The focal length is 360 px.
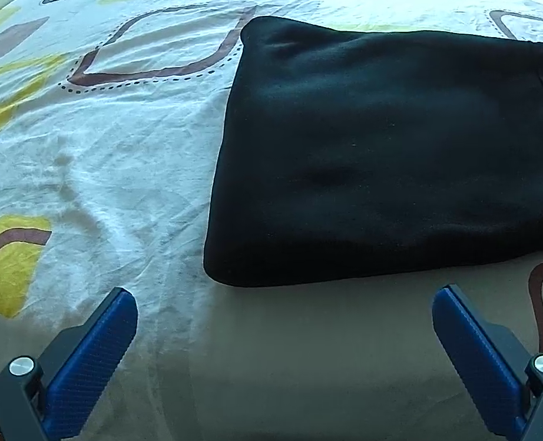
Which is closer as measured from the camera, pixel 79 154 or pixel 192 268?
pixel 192 268

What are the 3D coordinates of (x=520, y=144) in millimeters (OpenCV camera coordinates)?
(154, -44, 183)

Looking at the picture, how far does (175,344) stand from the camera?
176 millimetres

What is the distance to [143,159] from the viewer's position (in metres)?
0.259

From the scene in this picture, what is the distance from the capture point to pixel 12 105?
34.6 cm

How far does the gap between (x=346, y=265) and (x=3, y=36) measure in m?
0.832

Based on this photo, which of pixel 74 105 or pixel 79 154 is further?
pixel 74 105

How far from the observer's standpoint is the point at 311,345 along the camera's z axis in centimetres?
17.2

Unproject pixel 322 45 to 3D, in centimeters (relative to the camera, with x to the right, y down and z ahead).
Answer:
(3.9, -13.5, 25.7)

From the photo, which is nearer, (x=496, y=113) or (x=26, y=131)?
(x=496, y=113)

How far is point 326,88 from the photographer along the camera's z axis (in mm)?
220

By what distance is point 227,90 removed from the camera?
0.296 m

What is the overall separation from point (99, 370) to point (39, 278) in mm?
156

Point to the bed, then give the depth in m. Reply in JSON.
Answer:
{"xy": [109, 160], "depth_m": 0.261}

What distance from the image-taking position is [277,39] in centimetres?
25.8

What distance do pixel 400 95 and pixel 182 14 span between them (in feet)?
1.240

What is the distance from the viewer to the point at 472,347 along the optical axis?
83 millimetres

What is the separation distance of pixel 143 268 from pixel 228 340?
0.065 metres
